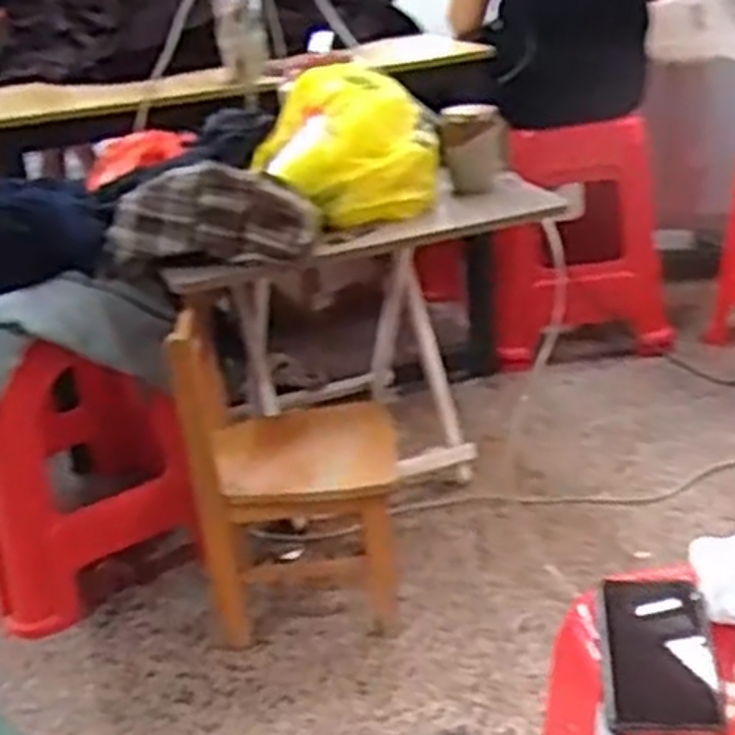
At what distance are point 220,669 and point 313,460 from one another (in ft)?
1.074

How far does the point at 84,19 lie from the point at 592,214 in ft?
4.391

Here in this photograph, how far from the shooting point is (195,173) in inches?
57.92

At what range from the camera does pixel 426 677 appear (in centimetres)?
146.2

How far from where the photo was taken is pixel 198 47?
6.213 feet

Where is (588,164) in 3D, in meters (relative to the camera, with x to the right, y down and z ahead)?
(0.477, -0.440, 2.305)

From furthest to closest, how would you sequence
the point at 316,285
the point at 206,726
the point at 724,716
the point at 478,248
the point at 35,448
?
the point at 316,285 > the point at 478,248 > the point at 35,448 > the point at 206,726 > the point at 724,716

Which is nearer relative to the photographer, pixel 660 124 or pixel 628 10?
pixel 628 10

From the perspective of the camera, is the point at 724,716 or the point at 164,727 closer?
the point at 724,716

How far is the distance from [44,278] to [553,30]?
1149 millimetres

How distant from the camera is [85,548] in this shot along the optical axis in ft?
5.328

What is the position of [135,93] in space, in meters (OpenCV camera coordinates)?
(-0.414, -0.489, 1.892)

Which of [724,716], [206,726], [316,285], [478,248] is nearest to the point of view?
[724,716]

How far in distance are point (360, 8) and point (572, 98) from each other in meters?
0.493

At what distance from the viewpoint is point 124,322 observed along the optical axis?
162.8 centimetres

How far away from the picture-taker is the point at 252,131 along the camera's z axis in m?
1.678

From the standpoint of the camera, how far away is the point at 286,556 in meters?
1.751

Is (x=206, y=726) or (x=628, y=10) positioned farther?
(x=628, y=10)

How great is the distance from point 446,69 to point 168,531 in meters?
1.175

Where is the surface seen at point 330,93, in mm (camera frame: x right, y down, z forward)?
(-57, -419, 1624)

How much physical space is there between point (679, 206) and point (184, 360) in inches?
64.11

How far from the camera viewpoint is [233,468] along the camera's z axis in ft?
4.928

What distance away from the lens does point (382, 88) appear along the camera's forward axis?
1.696 meters
